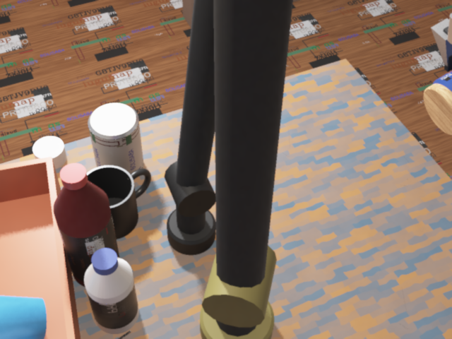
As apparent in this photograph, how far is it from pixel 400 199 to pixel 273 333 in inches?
12.08

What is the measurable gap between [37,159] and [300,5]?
1.633 m

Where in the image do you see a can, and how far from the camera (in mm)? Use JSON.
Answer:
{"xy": [116, 137], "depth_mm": 914}

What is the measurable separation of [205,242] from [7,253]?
11.12 inches

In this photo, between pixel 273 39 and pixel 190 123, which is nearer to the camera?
pixel 273 39

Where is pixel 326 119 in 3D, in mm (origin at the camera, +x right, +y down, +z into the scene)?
(173, -86, 1098)

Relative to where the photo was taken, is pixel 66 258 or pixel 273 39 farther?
pixel 66 258

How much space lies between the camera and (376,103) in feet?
3.695

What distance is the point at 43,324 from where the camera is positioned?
0.793 meters

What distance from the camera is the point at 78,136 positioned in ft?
6.236

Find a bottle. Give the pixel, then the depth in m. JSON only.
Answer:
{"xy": [111, 292], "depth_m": 0.760}

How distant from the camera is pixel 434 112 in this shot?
94.6 cm

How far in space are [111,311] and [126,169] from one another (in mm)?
254

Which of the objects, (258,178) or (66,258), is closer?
(258,178)

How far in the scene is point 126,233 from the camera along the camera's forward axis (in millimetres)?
932

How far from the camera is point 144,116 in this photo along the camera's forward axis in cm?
196.2

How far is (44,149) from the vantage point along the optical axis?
3.285 feet

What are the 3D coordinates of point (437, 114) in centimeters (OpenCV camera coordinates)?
(31.3, -8.1, 94.2)

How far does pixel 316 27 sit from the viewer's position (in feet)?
7.422
